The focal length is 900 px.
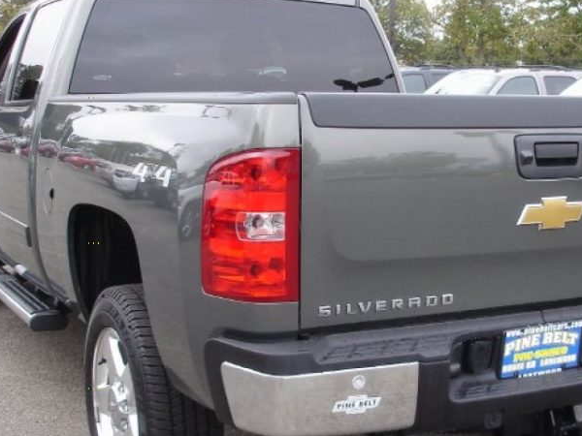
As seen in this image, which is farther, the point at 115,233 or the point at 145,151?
the point at 115,233

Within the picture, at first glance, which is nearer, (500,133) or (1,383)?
(500,133)

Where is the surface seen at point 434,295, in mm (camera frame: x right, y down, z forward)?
(442, 238, 2743)

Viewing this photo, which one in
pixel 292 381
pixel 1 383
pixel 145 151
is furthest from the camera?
pixel 1 383

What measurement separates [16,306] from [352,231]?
2.29 m

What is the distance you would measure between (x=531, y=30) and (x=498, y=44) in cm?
102

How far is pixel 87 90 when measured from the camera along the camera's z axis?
4166 mm

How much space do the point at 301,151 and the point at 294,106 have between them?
0.13m

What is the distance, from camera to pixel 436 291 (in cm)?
275

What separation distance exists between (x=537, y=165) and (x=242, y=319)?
1.05 meters

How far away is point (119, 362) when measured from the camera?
10.7 ft

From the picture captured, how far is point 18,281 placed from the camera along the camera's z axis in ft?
16.2

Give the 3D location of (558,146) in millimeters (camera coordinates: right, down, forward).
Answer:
(853, -229, 2823)

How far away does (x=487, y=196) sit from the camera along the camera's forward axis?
108 inches

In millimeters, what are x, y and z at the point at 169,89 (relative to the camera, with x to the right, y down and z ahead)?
(-568, -602, 4297)

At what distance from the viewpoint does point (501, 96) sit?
2.92 m

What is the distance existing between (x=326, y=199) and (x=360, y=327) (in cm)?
41

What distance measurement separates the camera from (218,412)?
2.67 m

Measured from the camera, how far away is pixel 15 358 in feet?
17.2

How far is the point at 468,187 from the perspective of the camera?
2.72 metres

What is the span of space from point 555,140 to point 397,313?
0.76m

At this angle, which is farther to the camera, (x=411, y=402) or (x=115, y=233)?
(x=115, y=233)

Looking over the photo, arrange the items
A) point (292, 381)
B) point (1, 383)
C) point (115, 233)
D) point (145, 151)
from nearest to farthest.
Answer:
point (292, 381)
point (145, 151)
point (115, 233)
point (1, 383)
